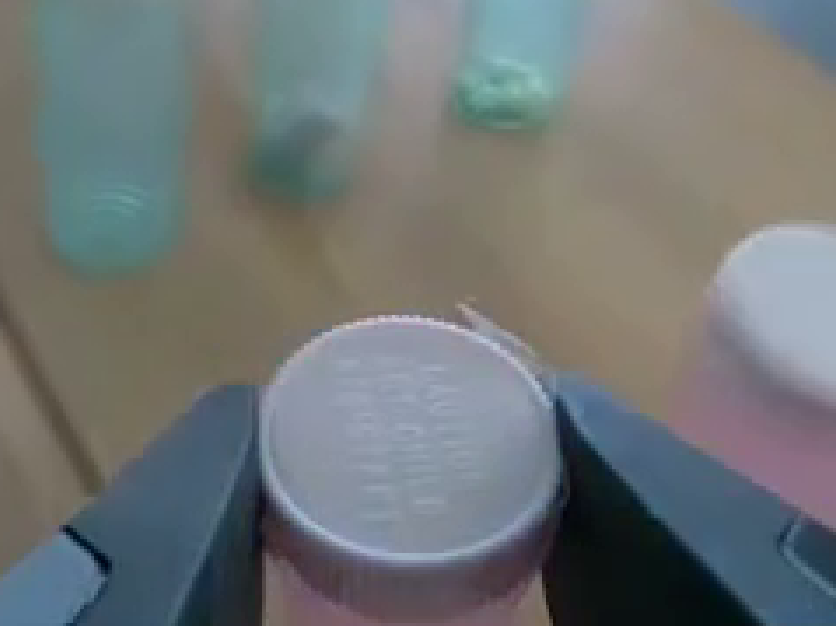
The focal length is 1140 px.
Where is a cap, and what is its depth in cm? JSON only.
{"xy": [411, 473], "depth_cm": 9.5}
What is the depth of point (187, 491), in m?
0.080
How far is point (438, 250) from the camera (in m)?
0.210
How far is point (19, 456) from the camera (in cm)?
33.9
